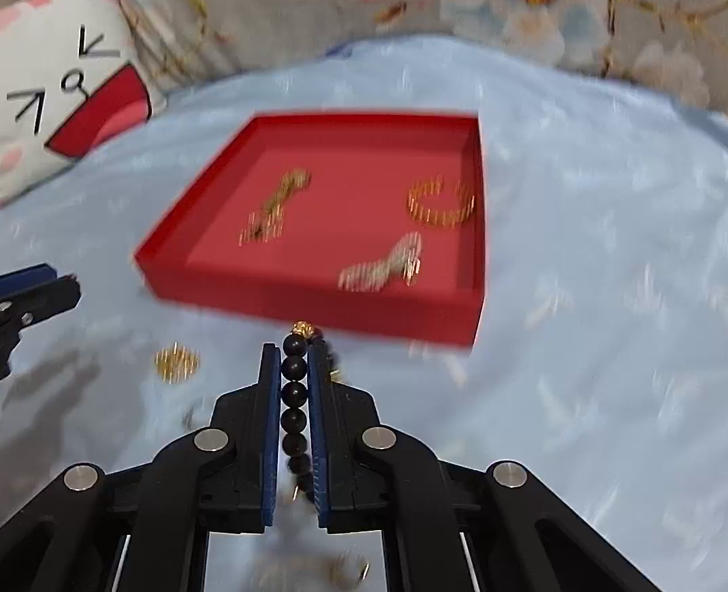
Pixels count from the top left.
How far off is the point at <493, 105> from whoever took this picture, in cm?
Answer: Its depth is about 41.9 centimeters.
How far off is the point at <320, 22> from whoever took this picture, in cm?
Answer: Its depth is about 49.2 centimeters.
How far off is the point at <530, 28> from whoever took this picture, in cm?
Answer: Its depth is about 42.0 centimeters.
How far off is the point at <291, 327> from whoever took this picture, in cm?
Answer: Its depth is about 28.1 centimeters.
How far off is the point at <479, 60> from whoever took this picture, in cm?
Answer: Its depth is about 45.0 centimeters.
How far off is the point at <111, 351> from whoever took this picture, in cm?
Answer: Its depth is about 27.3 centimeters.
